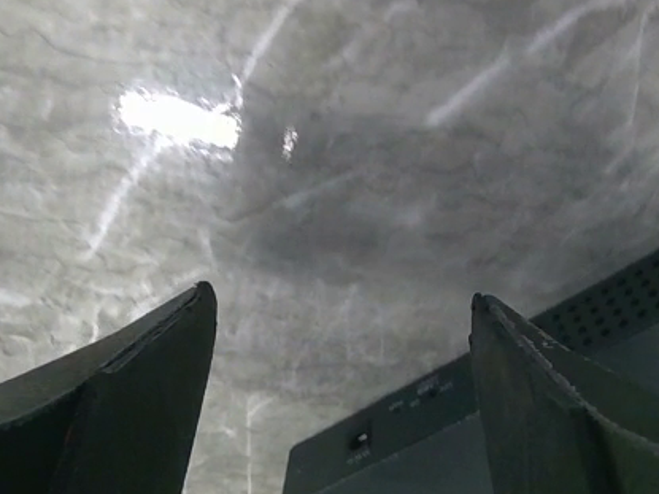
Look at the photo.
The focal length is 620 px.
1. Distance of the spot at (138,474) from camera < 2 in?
No.
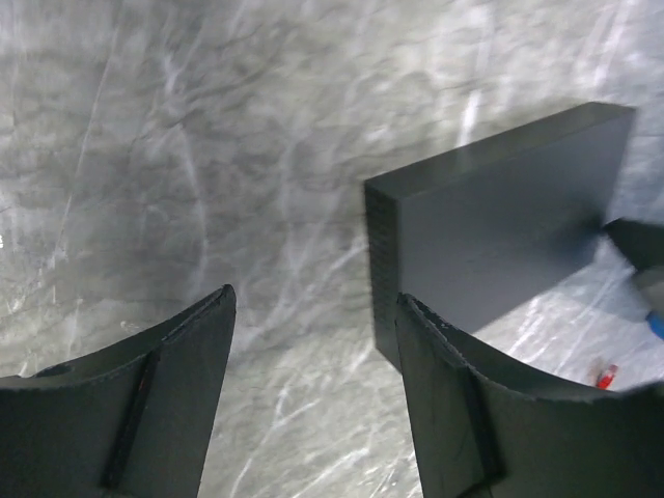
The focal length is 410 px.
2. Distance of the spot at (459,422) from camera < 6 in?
Yes.
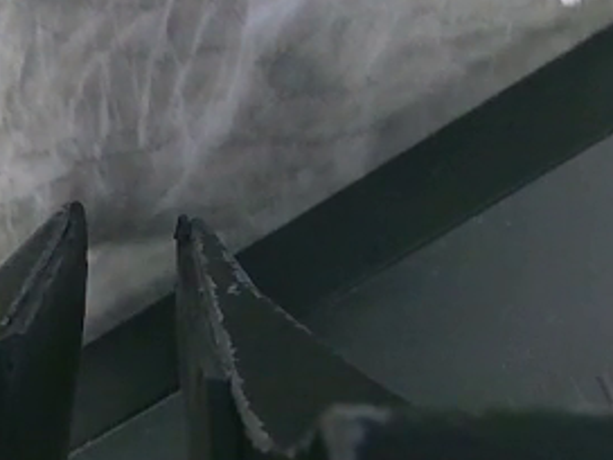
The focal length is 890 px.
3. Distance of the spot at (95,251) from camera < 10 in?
Yes.
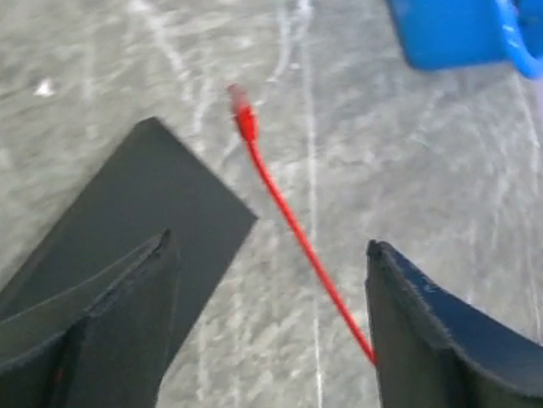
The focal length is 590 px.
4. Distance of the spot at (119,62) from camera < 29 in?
Yes.
